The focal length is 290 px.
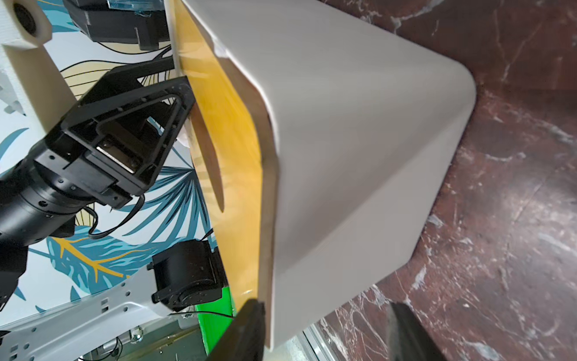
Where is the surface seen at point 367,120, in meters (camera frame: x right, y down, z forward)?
(0.027, -0.019, 0.095)

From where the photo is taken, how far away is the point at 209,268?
0.474 m

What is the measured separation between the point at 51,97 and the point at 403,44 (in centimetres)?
24.6

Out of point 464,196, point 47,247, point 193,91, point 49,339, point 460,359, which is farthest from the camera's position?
point 47,247

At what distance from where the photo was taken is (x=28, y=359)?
425 millimetres

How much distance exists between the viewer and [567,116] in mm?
88

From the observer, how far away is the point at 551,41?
3.41 inches

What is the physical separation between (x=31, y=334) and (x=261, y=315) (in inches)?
19.16

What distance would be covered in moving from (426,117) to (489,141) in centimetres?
3.3

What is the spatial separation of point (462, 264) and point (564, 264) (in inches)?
1.82

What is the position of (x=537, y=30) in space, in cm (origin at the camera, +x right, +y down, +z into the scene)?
(8.7, -4.9, 8.9)

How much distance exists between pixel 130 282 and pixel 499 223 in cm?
47.4

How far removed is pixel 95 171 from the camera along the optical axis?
22.0 centimetres

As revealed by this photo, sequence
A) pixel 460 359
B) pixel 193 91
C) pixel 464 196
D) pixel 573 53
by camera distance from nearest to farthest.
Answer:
pixel 573 53
pixel 464 196
pixel 460 359
pixel 193 91

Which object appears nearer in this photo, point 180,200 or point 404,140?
point 404,140

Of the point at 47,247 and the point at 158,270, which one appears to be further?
the point at 47,247

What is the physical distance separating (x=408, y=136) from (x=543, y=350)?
103 millimetres

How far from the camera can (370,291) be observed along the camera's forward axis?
23.3 cm

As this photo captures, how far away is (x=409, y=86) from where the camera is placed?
0.101 m

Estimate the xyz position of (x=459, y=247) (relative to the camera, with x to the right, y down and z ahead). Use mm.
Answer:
(88, 31, 144)

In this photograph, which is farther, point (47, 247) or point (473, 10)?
point (47, 247)

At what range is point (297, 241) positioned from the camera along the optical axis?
113 millimetres

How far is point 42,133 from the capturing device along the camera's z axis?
0.221m
